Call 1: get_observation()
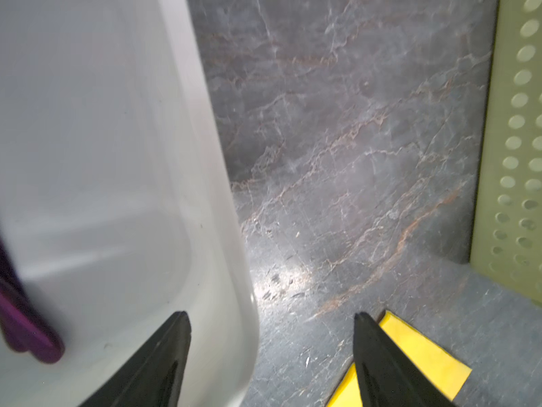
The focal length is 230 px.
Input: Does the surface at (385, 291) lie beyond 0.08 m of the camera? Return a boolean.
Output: True
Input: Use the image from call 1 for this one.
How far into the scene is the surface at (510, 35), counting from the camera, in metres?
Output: 0.166 m.
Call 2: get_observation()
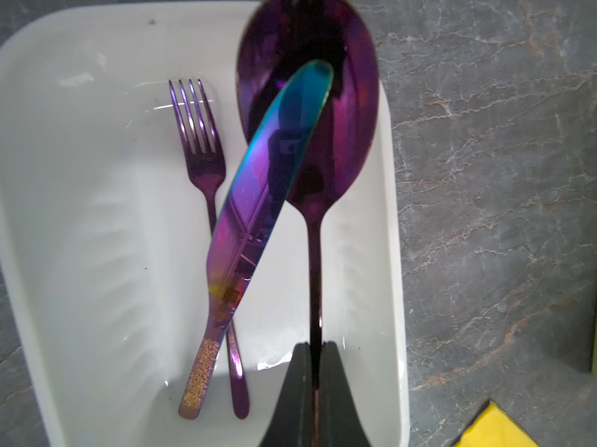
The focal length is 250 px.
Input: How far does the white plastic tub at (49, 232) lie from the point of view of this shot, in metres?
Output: 0.129 m.
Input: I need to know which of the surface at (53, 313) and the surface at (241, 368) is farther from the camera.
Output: The surface at (241, 368).
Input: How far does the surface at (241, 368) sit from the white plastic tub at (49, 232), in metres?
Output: 0.136 m.
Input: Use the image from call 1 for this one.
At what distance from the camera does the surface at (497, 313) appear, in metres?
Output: 0.282 m.
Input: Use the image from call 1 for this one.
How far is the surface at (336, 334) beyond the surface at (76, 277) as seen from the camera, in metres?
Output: 0.077 m.
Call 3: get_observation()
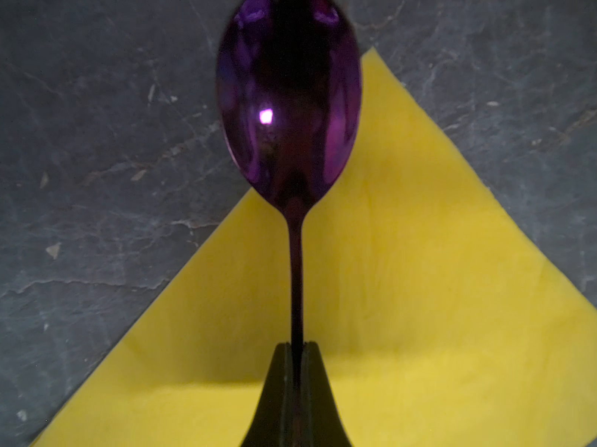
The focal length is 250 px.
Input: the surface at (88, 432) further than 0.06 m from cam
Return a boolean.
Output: True
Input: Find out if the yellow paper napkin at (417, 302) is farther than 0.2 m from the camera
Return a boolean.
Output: False
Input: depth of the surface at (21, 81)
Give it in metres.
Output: 0.083 m.
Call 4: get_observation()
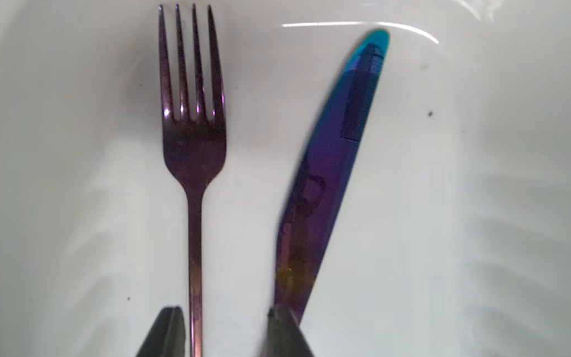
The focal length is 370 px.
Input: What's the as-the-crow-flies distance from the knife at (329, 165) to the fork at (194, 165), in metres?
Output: 0.050 m.
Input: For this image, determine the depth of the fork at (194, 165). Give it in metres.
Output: 0.137 m.
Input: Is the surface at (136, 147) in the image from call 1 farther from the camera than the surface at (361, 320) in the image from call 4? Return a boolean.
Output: False
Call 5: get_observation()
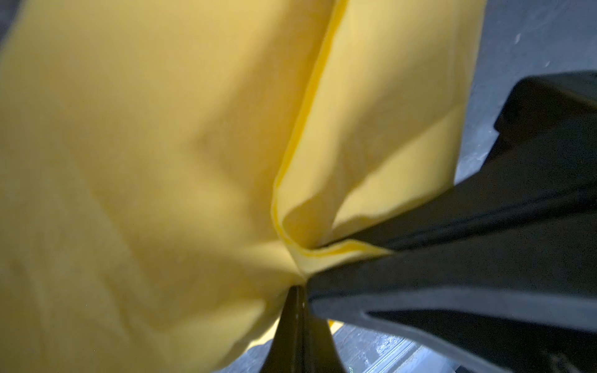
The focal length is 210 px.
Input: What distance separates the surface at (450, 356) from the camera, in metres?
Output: 0.061 m.
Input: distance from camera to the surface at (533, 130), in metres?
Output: 0.067 m.
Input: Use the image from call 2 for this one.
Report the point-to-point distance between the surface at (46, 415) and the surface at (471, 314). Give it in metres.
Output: 0.269 m.
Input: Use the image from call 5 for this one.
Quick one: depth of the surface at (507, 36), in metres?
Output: 0.098 m.
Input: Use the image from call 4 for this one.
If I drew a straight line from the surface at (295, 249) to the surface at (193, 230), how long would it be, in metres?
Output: 0.039 m.
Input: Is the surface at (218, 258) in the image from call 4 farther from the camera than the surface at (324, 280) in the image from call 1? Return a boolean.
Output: False
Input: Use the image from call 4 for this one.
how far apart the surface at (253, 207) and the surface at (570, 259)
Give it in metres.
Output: 0.122 m.
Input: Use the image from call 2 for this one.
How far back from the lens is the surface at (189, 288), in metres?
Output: 0.177 m.
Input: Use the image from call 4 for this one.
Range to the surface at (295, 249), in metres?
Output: 0.149 m.
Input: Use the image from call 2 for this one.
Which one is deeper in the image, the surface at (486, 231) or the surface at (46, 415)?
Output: The surface at (486, 231).
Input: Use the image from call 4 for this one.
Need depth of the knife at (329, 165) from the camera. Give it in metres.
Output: 0.145 m.
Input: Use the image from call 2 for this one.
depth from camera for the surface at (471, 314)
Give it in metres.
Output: 0.206 m.
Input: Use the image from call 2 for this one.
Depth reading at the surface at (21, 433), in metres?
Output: 0.183 m.
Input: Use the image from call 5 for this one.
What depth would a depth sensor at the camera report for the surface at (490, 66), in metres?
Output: 0.100 m.
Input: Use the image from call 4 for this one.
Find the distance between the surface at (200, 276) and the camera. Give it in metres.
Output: 0.146 m.
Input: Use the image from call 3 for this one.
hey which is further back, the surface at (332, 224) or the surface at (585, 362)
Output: The surface at (585, 362).
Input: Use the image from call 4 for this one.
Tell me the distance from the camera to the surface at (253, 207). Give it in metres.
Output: 0.144 m.
